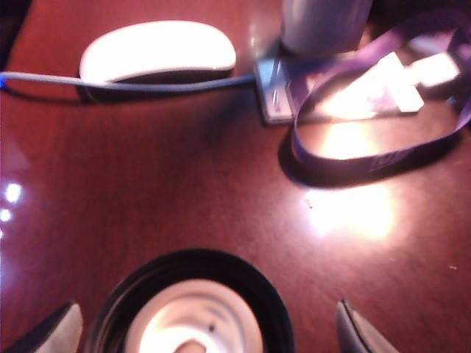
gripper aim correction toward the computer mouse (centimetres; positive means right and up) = [-5.4, 3.1]
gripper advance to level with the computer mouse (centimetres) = 19.1
